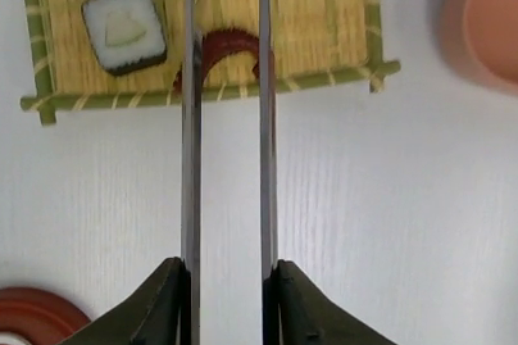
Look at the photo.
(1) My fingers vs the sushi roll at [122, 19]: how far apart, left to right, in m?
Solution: 0.065 meters to the left
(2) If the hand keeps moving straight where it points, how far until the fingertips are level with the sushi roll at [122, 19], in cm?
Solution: around 18.1 centimeters
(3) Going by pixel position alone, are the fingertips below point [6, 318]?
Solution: no
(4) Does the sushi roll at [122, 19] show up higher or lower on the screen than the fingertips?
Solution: higher
